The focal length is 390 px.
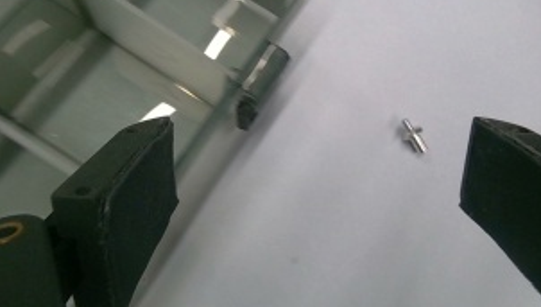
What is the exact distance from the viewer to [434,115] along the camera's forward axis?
0.588 ft

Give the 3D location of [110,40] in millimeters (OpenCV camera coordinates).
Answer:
(-64, -45, 156)

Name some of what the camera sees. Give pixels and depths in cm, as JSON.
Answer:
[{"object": "pin", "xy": [412, 135], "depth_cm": 17.1}]

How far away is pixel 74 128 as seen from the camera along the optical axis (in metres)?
0.148

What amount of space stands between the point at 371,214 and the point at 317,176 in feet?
0.092

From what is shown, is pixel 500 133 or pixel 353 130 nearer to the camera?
pixel 500 133

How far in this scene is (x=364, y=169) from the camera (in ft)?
0.552

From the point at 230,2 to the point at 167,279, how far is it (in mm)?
116

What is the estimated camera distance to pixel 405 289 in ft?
0.535

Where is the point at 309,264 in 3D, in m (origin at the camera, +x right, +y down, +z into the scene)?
(0.016, 0.044, 0.157)

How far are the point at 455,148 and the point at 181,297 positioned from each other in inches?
5.32

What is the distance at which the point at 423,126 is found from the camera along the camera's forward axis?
0.177 metres

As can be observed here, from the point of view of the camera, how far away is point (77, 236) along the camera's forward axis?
6.8 cm

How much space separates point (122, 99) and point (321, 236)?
0.096 meters

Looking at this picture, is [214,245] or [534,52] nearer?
[214,245]

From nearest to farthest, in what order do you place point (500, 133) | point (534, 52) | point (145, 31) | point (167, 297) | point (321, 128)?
point (500, 133) → point (145, 31) → point (167, 297) → point (321, 128) → point (534, 52)

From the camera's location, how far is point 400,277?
163 millimetres

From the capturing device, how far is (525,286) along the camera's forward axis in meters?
0.174
